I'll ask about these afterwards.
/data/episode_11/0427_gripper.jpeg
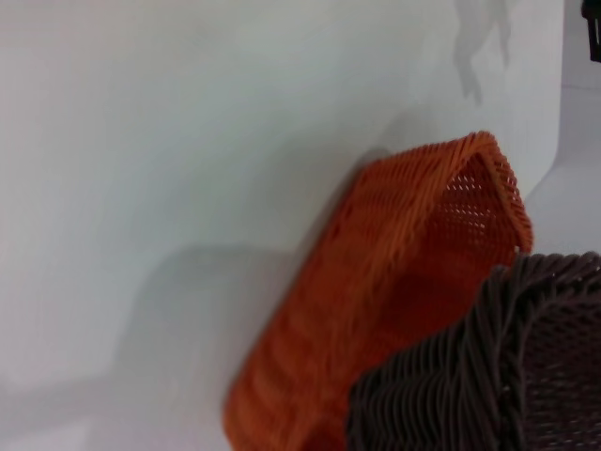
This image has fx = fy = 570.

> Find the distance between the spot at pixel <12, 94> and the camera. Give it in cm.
around 23.4 cm
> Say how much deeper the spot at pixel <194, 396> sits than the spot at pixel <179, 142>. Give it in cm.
around 7.5 cm
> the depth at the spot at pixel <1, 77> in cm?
around 22.9 cm
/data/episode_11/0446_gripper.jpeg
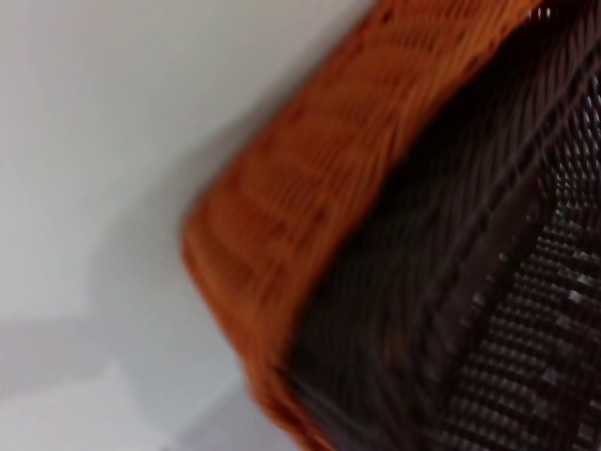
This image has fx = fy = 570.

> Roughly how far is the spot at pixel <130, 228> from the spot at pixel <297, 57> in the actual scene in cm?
around 10.9 cm
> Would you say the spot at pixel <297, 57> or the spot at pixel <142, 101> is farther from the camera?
the spot at pixel <297, 57>
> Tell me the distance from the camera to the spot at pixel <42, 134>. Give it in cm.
around 19.0 cm
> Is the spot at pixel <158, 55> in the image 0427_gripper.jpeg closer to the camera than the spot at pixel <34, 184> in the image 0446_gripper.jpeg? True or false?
false
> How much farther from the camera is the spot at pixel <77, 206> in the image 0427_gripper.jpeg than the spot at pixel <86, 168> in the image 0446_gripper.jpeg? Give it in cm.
5.7 cm
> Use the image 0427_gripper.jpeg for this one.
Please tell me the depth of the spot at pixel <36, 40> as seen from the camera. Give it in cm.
around 23.4 cm
